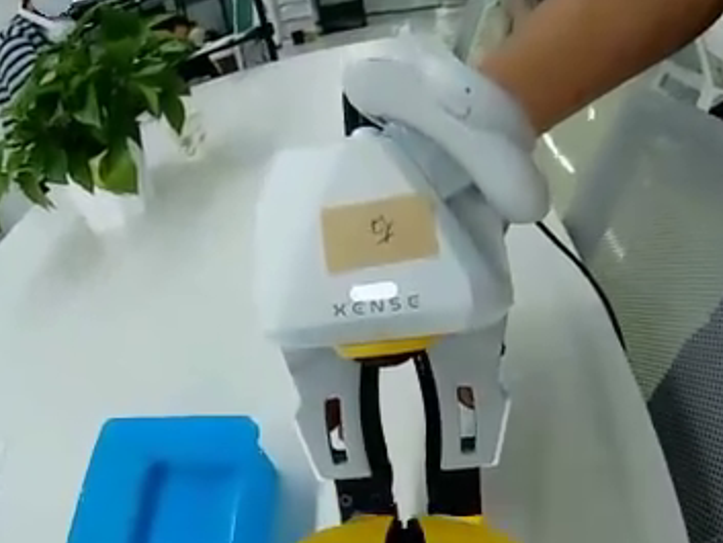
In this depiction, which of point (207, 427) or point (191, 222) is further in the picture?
point (191, 222)

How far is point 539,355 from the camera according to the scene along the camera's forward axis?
0.284m

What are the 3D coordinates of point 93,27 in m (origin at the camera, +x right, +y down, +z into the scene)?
(-0.396, -0.366, 0.468)

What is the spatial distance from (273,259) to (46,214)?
1077 millimetres

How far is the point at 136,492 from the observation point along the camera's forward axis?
24.5 centimetres

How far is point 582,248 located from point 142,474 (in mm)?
427

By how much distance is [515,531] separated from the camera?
7.61 inches

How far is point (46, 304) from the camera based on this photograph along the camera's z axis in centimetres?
50.6

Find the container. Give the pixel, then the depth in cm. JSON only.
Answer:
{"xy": [158, 537], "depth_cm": 22.4}

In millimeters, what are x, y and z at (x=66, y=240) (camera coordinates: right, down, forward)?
(-543, -73, 662)

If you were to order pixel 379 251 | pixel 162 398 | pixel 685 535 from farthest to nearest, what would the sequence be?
1. pixel 162 398
2. pixel 685 535
3. pixel 379 251

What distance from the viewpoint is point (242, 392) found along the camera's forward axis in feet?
1.028

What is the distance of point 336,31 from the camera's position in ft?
18.016

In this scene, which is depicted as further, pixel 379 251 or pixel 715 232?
pixel 715 232

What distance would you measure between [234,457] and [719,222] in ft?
1.252

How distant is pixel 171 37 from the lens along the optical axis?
54.7cm

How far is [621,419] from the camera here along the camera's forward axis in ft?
0.750

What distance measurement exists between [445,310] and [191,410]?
10.77 inches
